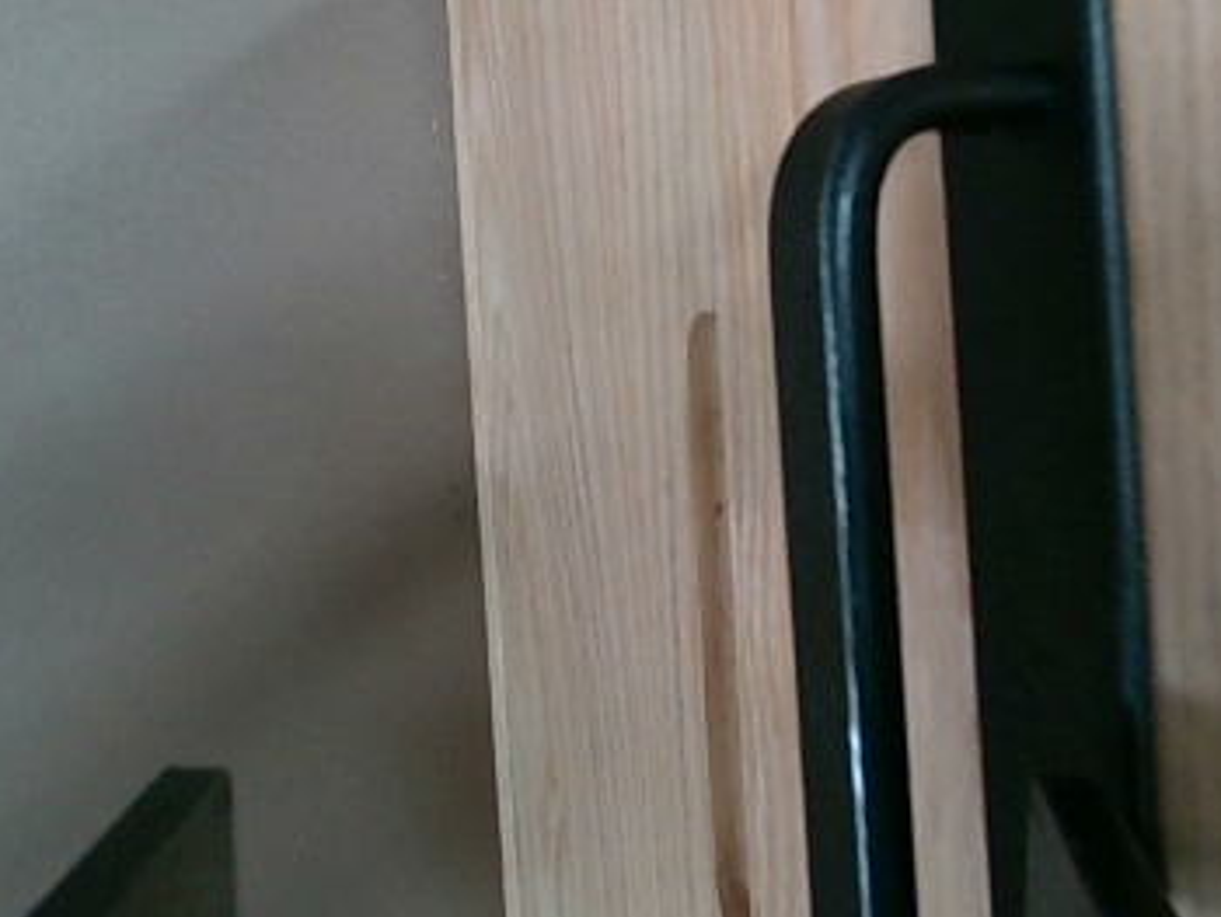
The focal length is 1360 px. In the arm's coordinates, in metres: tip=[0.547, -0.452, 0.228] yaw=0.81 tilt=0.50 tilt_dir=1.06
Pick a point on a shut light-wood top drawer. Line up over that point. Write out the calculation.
Shut light-wood top drawer: pixel (748, 486)
Spot straight below the gripper: (287, 465)
Error right in the picture ≈ 0.046 m
Error up in the picture ≈ 0.017 m
Picture right, in the arm's axes = (cos(yaw), sin(yaw)) = (cos(0.81), sin(0.81)) = (0.689, 0.724)
Picture up, in the arm's axes = (-sin(yaw), cos(yaw)) = (-0.724, 0.689)
Move = error right × picture right + error up × picture up = 0.046 × (0.689, 0.724) + 0.017 × (-0.724, 0.689) = (0.019, 0.045) m
Goal = tip + move = (0.547, -0.452) + (0.019, 0.045) = (0.566, -0.407) m
Length of the move = √(0.019² + 0.045²) = 0.049 m
Lined up already (within 0.02 m)? 0.049 ≥ 0.02, so no
